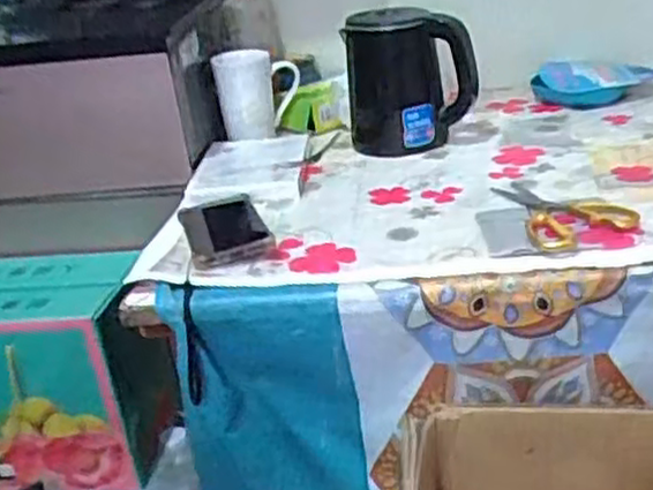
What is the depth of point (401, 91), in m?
1.051
